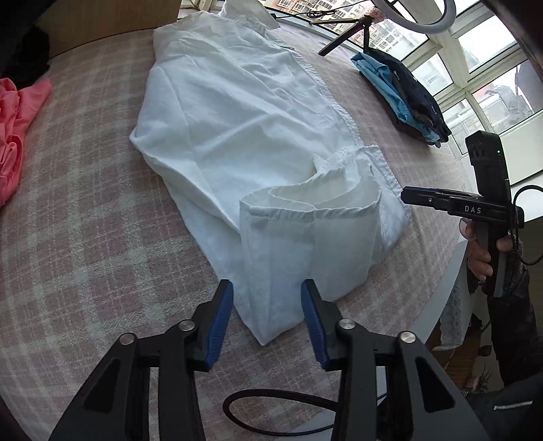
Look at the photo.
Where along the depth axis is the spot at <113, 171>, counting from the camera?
Roughly 0.118 m from the viewpoint.
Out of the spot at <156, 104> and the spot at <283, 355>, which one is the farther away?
The spot at <283, 355>, it's more distant.
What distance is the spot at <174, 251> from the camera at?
Close to 0.127 m.
